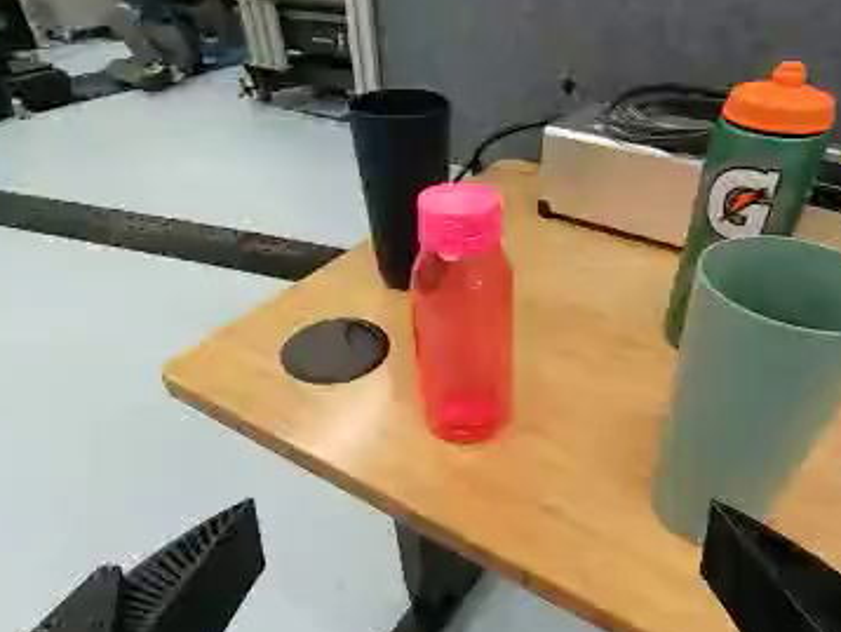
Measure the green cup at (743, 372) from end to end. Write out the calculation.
Physical span ≈ 17.0 cm
Edges: (655, 505), (827, 246)
Span in pixels = sqrt((827 - 655)^2 + (505 - 246)^2) = 311 px
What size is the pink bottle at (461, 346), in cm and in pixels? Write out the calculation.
Physical span ≈ 16.9 cm
Edges: (461, 184), (461, 440)
Span in pixels = 440 - 184 = 256 px
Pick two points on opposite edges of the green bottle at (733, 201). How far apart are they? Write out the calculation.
Physical span ≈ 6.9 cm
Edges: (698, 190), (794, 222)
Span in pixels = sqrt((794 - 698)^2 + (222 - 190)^2) = 101 px
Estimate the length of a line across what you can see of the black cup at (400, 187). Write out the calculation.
Physical span ≈ 17.7 cm
Edges: (400, 90), (400, 287)
Span in pixels = 287 - 90 = 197 px
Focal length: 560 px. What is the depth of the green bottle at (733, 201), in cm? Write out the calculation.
Depth = focal length * physical span / span in pixels = 560 * 6.9 / 101 = 38.3 cm
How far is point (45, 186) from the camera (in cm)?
244.0
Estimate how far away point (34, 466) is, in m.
1.233
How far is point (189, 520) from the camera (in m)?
1.124
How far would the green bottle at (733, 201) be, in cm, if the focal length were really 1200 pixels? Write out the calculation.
Depth = focal length * physical span / span in pixels = 1200 * 6.9 / 101 = 82.0 cm
